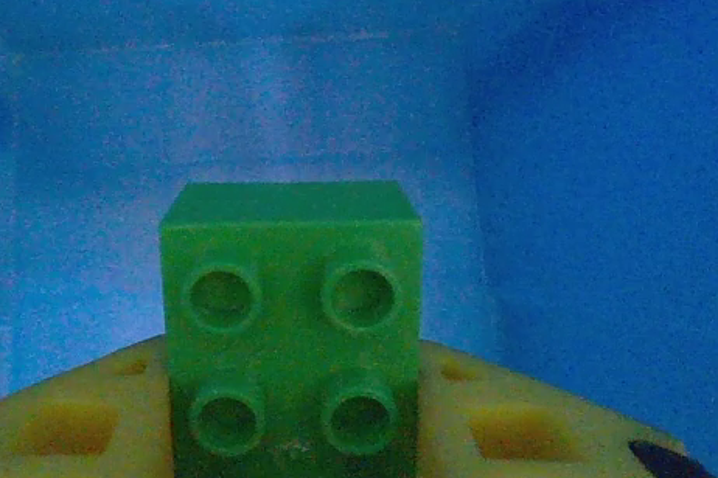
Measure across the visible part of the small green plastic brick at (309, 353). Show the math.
Physical size ≈ 2.9 cm
Endpoints: (168, 353), (417, 353)
Size in pixels = 417 − 168 = 249 px
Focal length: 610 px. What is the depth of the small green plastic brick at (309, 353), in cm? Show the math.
Depth = focal length × physical size ÷ size in pixels = 610 × 2.9 ÷ 249 = 7.1 cm
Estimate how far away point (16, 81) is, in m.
0.166
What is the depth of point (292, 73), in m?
0.167
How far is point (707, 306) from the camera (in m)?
0.078
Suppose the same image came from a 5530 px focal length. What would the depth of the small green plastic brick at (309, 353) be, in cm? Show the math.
Depth = focal length × physical size ÷ size in pixels = 5530 × 2.9 ÷ 249 = 64.4 cm
